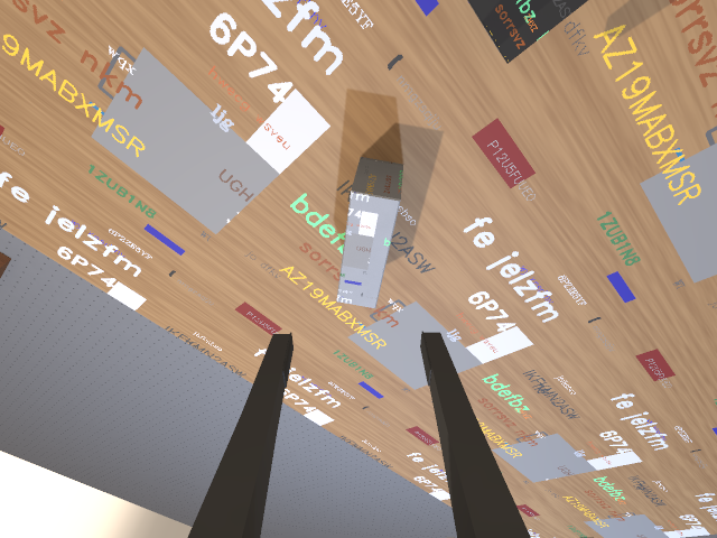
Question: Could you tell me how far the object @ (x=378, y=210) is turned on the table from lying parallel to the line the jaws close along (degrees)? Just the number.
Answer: 82

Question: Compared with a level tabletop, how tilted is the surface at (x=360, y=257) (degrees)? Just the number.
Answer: 0

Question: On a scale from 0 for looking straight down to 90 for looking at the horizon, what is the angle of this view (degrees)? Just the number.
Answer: 41

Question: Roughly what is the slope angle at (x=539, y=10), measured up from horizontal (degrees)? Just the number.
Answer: 0

